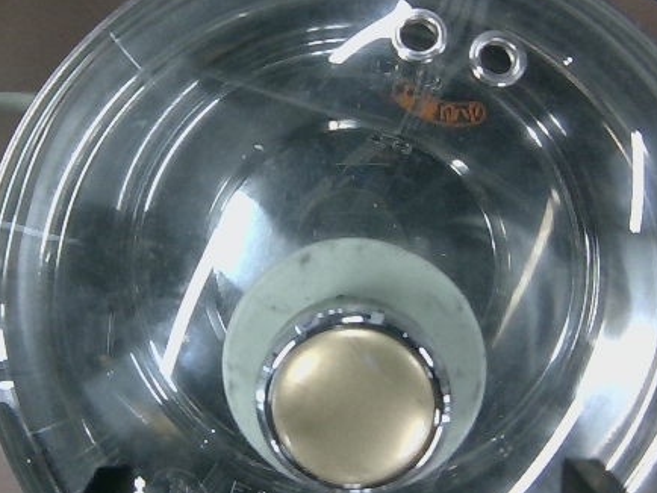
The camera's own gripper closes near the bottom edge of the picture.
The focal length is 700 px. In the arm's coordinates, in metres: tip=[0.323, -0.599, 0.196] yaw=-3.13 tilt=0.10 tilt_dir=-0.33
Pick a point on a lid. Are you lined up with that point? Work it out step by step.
Lid: pixel (504, 272)
Where the gripper would land: (344, 479)
Offset right in the picture ≈ 0.062 m
Offset up in the picture ≈ 0.030 m
Picture right, in the arm's axes = (cos(yaw), sin(yaw)) = (cos(-3.13), sin(-3.13)) = (-1.000, -0.012)
Picture up, in the arm's axes = (-sin(yaw), cos(yaw)) = (0.012, -1.000)
Move = offset right * picture right + offset up * picture up = 0.062 * (-1.000, -0.012) + 0.030 * (0.012, -1.000) = (-0.062, -0.031) m
Target = tip + move = (0.323, -0.599) + (-0.062, -0.031) = (0.261, -0.630) m
Length of the move = sqrt((-0.062)^2 + (-0.031)^2) = 0.069 m
Lined up (within 0.02 m)? 0.069 >= 0.02, so no
